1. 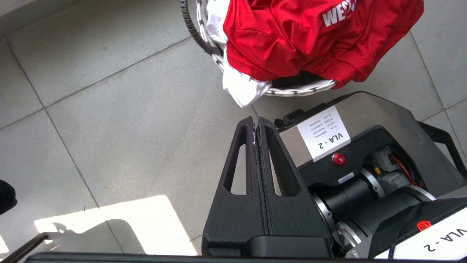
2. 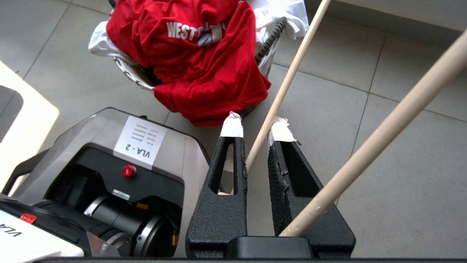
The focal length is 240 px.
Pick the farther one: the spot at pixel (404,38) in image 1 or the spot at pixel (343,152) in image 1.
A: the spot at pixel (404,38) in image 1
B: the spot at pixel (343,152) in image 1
A

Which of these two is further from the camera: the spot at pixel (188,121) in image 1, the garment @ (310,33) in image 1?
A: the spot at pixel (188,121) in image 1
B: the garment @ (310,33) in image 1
A

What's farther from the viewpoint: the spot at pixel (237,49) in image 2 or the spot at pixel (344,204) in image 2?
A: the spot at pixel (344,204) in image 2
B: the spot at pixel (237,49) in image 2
A

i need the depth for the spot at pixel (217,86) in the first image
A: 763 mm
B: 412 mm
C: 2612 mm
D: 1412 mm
A

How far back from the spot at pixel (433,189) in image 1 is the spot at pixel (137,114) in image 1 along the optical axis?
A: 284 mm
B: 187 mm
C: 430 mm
B

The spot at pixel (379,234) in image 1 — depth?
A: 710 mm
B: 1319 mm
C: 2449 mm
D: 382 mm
D

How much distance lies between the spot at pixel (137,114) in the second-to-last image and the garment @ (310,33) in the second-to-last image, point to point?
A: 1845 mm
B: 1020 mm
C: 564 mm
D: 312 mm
C

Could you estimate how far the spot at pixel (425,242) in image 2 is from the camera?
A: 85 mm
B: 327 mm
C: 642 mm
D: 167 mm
C

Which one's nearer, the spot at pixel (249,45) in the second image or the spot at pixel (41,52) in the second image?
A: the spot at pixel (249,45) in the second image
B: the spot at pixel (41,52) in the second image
A

